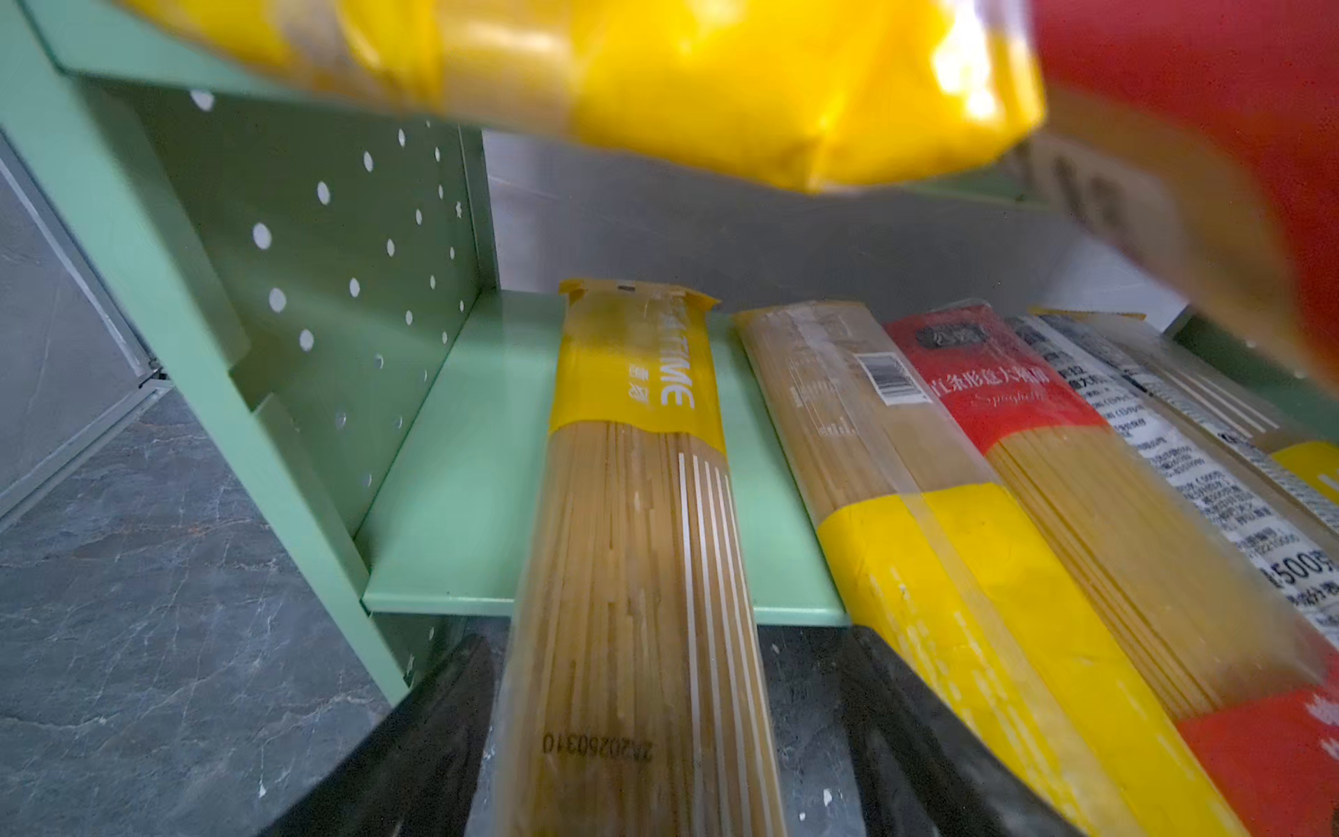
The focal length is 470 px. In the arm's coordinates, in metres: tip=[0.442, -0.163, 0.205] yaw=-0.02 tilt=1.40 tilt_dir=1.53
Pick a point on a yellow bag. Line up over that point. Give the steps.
Yellow bag: pixel (630, 522)
Where the gripper would land: (648, 730)
Gap right in the picture ≈ -0.008 m
Gap up in the picture ≈ 0.054 m
Picture right, in the arm's axes = (cos(yaw), sin(yaw)) = (cos(-0.02), sin(-0.02)) = (1.000, -0.020)
Picture up, in the arm's axes = (-sin(yaw), cos(yaw)) = (0.020, 1.000)
Move = gap right · picture right + gap up · picture up = -0.008 · (1.000, -0.020) + 0.054 · (0.020, 1.000) = (-0.007, 0.054) m
Goal = tip + move = (0.442, -0.163) + (-0.007, 0.054) = (0.435, -0.109) m
Distance to move = √((-0.007)² + 0.054²) = 0.054 m
Lined up before the move (within 0.02 m)? 0.054 ≥ 0.02, so no
